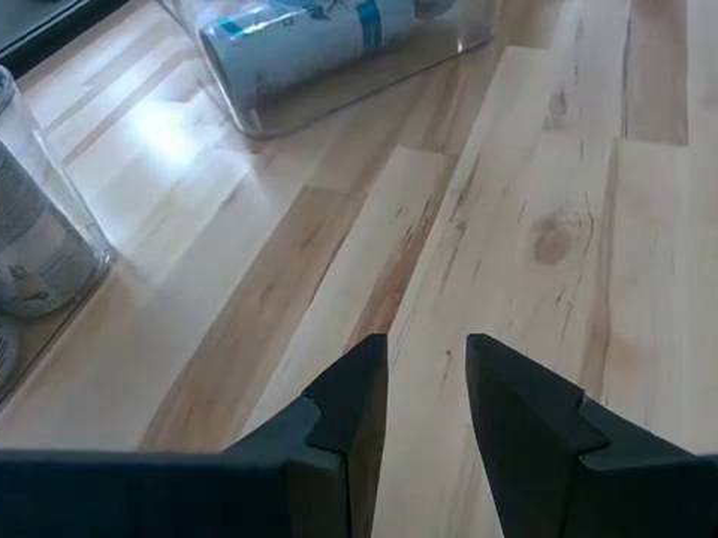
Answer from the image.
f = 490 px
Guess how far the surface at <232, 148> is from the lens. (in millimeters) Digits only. 346
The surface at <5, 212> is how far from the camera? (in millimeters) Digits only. 221
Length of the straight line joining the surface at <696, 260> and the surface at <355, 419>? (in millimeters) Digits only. 242
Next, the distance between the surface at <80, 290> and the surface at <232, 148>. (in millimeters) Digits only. 138
